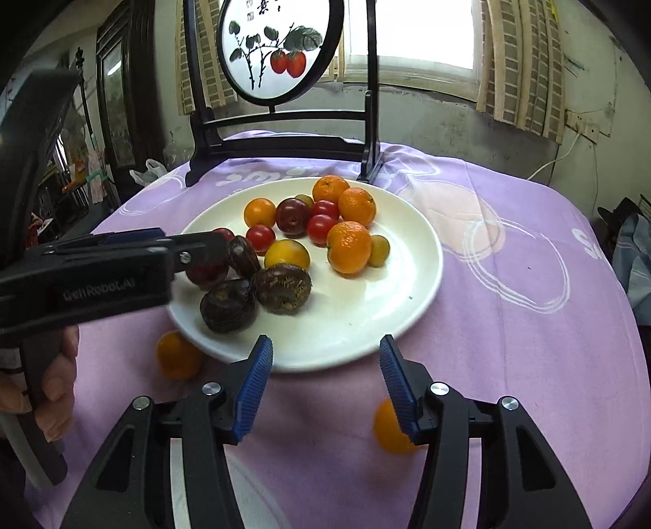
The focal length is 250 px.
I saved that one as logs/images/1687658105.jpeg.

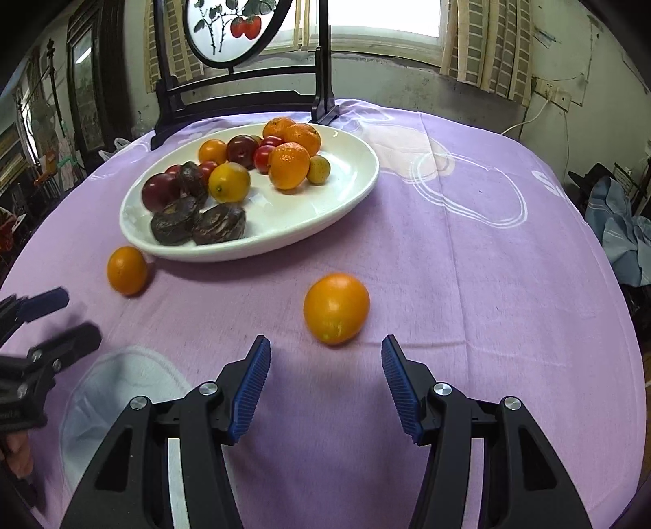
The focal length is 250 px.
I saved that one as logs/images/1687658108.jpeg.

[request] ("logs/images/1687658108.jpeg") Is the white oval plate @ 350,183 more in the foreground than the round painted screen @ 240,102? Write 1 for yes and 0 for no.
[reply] 1
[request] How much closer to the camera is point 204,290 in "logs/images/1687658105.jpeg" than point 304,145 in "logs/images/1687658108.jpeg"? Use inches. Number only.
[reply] 1.5
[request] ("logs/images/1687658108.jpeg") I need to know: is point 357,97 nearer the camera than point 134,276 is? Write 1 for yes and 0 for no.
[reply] 0
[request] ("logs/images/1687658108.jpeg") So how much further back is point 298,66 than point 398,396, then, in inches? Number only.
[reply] 7.8
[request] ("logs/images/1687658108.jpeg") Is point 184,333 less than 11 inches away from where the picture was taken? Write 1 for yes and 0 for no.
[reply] 1
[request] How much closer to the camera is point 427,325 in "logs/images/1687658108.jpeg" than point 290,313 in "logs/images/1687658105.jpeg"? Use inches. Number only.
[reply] 2.1
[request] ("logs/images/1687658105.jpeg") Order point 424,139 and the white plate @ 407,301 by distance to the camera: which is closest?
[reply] white plate @ 407,301
